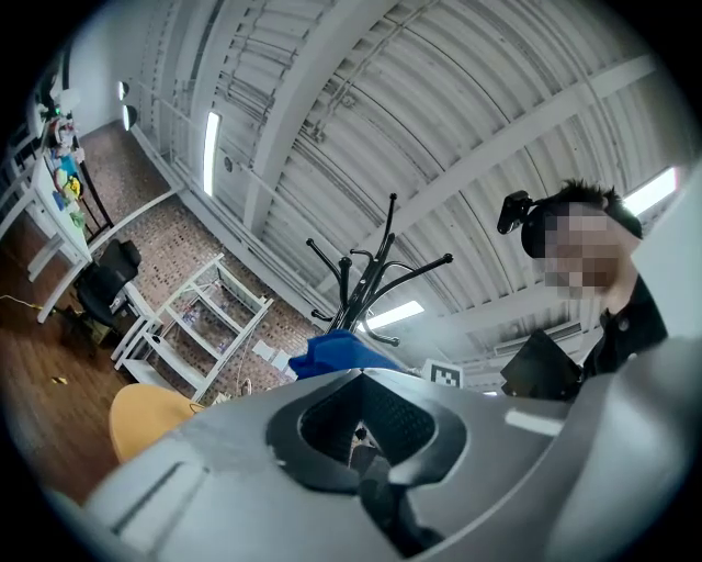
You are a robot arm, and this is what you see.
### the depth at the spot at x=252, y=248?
2.63 m

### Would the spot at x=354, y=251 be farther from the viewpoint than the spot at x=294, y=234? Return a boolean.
false

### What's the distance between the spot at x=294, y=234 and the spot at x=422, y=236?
1.96 m

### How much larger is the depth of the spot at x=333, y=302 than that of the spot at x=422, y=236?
1.40 m

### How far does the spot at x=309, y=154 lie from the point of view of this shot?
1.58 m

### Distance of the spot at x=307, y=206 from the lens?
2.10 m

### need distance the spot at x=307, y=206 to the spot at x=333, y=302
1.80 m

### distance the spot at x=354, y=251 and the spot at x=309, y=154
1.79 m

